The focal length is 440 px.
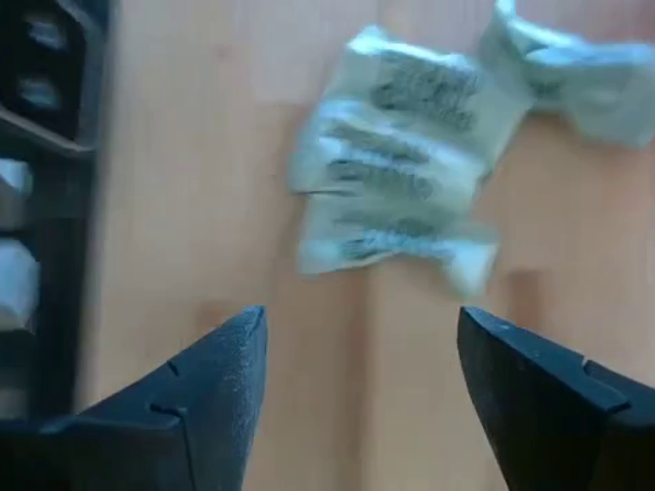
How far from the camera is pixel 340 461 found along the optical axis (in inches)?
5.37

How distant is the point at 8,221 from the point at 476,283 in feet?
0.503

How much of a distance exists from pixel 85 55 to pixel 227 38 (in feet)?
0.153

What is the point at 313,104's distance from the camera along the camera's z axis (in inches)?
5.87

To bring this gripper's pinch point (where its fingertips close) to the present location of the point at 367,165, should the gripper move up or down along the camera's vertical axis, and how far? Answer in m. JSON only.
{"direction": "up", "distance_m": 0.044}

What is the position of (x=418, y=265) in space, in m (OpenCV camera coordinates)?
(0.029, 0.006, 0.142)

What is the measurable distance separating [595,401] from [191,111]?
0.461ft

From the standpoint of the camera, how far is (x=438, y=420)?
0.448ft

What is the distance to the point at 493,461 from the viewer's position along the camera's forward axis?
0.135 meters

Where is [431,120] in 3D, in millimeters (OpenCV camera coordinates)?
(33, -39, 139)

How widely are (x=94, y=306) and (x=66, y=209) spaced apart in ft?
0.113

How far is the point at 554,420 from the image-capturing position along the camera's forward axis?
0.068 metres

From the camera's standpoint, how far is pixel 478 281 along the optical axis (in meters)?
0.136

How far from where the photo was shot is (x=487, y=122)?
14.1 centimetres

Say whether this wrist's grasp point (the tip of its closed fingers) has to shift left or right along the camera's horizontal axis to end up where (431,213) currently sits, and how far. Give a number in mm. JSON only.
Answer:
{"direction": "right", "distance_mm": 21}

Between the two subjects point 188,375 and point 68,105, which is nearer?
point 188,375

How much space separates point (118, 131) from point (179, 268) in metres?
0.053

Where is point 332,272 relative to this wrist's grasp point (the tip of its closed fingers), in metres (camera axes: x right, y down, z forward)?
(-0.009, -0.010, 0.034)

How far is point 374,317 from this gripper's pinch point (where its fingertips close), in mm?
32

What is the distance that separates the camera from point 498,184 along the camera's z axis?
0.144 m

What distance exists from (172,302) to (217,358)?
0.246 ft

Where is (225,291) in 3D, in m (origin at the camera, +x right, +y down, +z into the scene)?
(-0.033, 0.015, 0.144)

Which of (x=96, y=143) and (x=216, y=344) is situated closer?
(x=216, y=344)

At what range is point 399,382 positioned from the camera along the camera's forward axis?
0.138 metres
